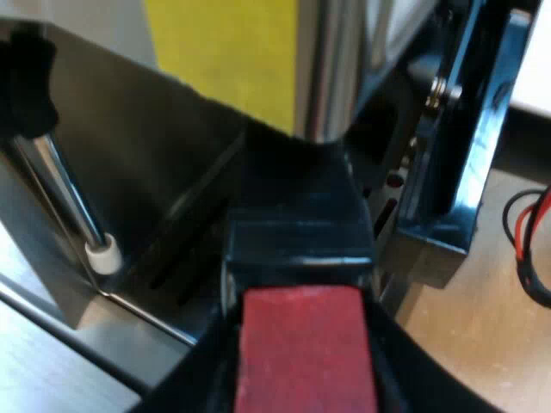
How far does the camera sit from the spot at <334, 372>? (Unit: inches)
3.0in

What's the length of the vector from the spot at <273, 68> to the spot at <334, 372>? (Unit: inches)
1.8in

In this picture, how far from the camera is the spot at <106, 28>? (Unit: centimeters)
8.8cm

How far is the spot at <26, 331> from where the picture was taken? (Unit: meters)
0.242m

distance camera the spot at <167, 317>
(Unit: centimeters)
24.3cm

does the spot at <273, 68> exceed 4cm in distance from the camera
yes

